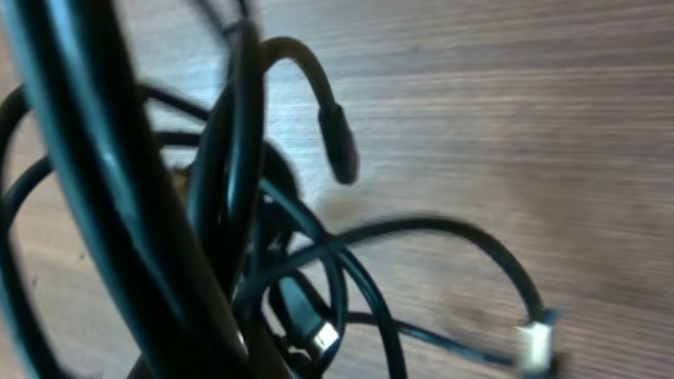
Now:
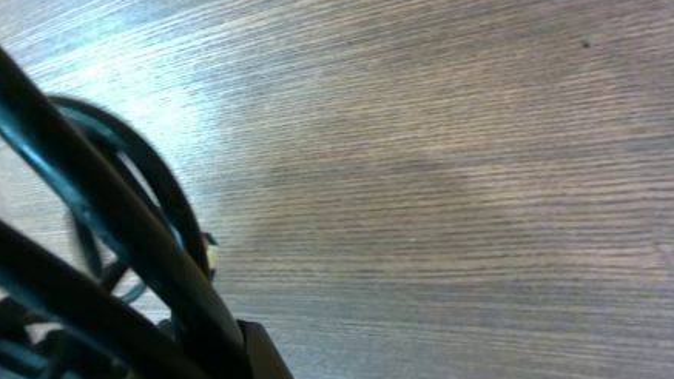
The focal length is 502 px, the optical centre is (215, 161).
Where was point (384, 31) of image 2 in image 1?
[566, 148]
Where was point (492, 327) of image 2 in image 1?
out of view
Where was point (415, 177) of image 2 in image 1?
[567, 301]
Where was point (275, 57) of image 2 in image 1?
[440, 144]
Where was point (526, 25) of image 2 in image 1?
out of view
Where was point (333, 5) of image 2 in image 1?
[515, 109]
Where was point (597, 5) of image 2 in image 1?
out of view
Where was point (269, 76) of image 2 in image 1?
[429, 160]
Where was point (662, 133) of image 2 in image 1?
out of view
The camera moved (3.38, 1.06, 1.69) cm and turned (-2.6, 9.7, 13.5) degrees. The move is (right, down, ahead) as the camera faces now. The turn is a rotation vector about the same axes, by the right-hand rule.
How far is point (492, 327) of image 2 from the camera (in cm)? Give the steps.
Same point in image 1: out of view, so can't triangulate
Depth by eye ~ 21.5 cm
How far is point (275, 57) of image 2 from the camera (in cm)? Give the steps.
Same point in image 1: (440, 144)
Lens distortion: small
With the camera's turn undone = (440, 144) rotated by (2.6, -9.7, -13.5) degrees = (334, 83)
Shift in x = 334 - 275 = 59 px
Pixels from centre = 334 - 215 = 119 px
Depth = (focal length * move right - pixels from centre * move ahead) / shift = (502 * 3.38 - 119 * 1.69) / 59 = (1696.76 - 201.11) / 59 = 1495.65 / 59 = 25.4 cm
